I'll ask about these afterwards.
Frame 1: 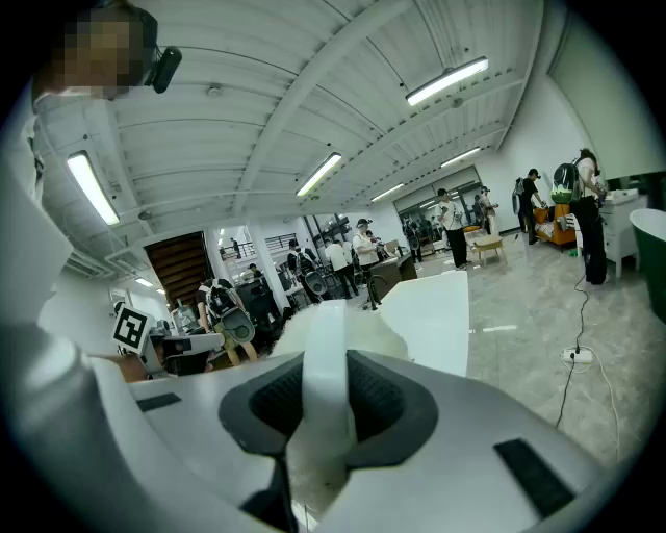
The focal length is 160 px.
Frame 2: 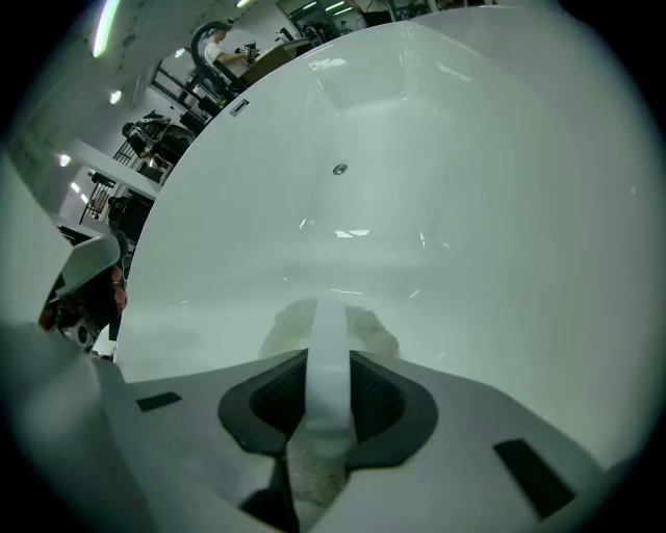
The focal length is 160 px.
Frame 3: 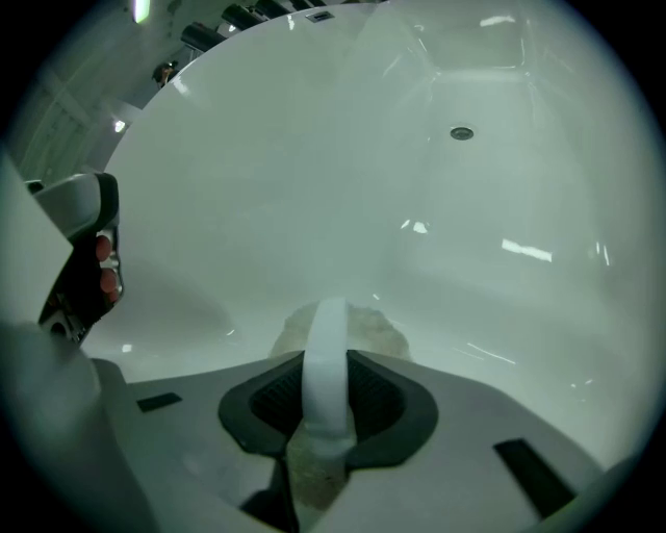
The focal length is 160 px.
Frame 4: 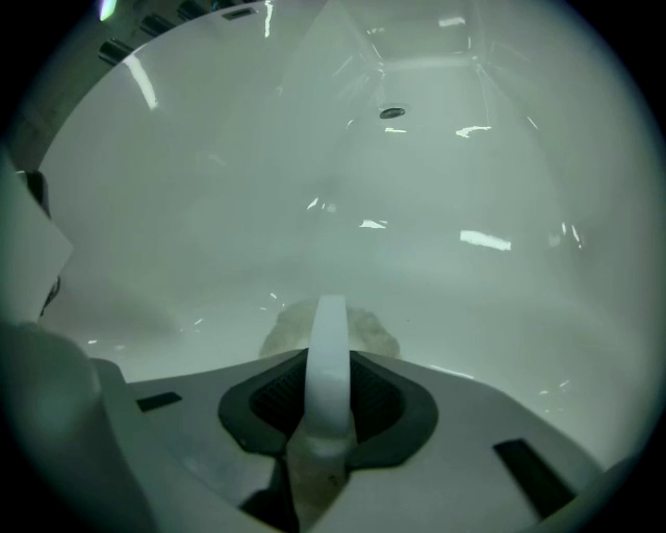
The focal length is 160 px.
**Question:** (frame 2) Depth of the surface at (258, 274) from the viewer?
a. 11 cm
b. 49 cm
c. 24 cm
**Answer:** b. 49 cm

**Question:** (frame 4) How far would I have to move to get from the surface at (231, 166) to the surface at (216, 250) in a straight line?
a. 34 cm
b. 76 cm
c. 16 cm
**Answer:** c. 16 cm

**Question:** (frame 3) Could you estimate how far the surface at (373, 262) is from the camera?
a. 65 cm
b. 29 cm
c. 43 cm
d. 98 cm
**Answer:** b. 29 cm

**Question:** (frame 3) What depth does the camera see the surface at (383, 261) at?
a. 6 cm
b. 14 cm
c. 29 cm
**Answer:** c. 29 cm

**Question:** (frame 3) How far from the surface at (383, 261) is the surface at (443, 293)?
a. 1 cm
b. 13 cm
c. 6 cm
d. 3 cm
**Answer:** b. 13 cm

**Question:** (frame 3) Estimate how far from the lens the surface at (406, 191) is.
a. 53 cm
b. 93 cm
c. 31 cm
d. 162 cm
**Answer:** c. 31 cm

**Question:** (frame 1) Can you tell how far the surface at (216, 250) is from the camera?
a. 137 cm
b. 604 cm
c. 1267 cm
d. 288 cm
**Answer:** d. 288 cm

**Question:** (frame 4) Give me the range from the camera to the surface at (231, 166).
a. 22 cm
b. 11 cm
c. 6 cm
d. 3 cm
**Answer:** a. 22 cm

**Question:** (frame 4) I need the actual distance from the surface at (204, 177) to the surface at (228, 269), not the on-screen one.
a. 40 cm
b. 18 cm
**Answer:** b. 18 cm

